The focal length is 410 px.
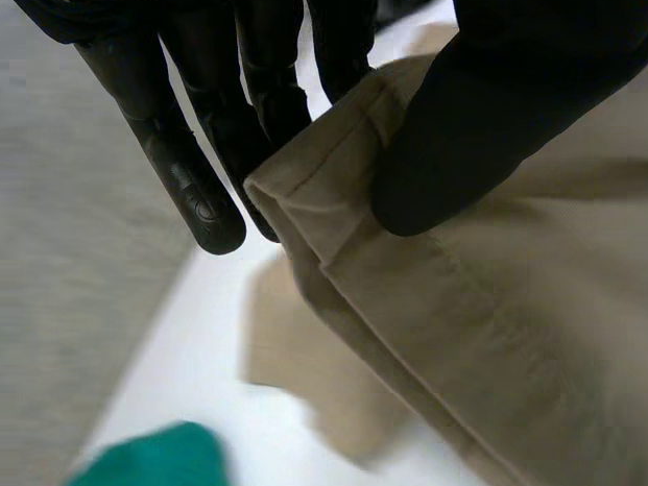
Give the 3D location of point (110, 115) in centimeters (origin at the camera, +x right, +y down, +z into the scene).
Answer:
(-35.1, -21.0, 67.3)

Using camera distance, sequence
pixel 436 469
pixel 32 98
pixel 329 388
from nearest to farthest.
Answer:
pixel 436 469 < pixel 329 388 < pixel 32 98

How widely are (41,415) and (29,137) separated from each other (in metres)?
0.413

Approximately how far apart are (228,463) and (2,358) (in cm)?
43.2

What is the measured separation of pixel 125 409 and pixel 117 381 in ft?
0.274

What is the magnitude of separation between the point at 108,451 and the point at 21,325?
1.047 feet

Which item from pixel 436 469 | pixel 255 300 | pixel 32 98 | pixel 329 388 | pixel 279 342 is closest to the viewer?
pixel 436 469

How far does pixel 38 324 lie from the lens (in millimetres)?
604

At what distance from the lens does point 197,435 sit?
38.2 centimetres

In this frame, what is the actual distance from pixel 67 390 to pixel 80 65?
1.672 ft

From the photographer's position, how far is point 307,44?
91.0cm

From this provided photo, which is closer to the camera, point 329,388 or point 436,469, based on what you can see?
point 436,469

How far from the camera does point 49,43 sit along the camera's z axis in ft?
2.051

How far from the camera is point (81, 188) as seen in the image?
2.114ft

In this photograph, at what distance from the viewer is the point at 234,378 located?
42.3cm

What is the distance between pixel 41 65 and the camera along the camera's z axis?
0.617 meters

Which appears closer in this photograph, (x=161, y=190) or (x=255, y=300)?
(x=255, y=300)

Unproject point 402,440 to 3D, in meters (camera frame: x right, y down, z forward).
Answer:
(0.049, 0.123, 0.253)

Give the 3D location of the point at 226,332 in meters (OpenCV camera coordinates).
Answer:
(-0.116, 0.106, 0.488)

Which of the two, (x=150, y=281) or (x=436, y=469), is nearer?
(x=436, y=469)

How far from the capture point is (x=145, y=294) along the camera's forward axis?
697 millimetres

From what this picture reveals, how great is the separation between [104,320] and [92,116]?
1.081 feet

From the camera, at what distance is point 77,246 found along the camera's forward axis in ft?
2.095
